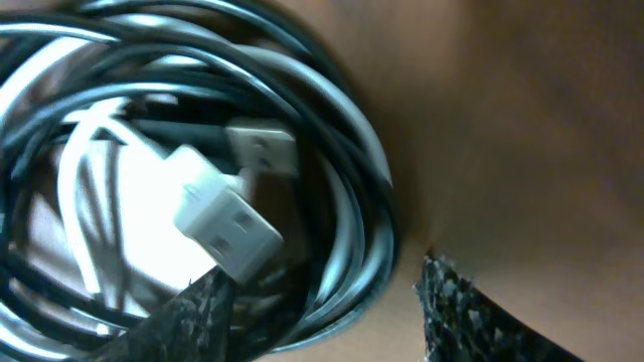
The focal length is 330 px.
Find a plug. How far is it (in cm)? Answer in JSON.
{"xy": [217, 220], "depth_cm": 7.9}
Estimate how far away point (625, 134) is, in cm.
8.1
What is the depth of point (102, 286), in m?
0.100
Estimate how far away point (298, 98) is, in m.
0.074
